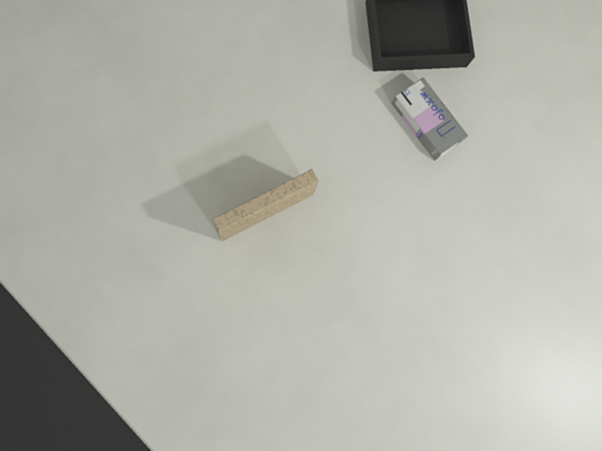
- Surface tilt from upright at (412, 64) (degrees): 0°
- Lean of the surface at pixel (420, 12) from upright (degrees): 90°
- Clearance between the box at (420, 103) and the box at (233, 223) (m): 0.101 m
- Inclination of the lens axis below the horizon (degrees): 79°
